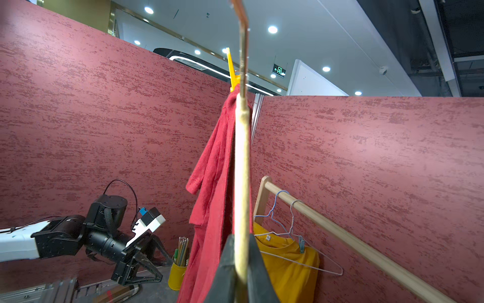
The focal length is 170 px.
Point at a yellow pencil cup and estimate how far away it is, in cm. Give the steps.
Pixel: (177, 272)
Edges: (172, 289), (179, 266)
Size in pixels = sqrt((179 - 172)^2 + (289 - 266)^2) = 24 px
Real size ≈ 10.8 cm
Distance from the camera = focal length * real size / size in pixels = 170 * 10.8 / 24 = 76.5 cm
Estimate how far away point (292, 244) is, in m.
0.60
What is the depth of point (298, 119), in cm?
76.9
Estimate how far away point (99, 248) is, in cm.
39.9
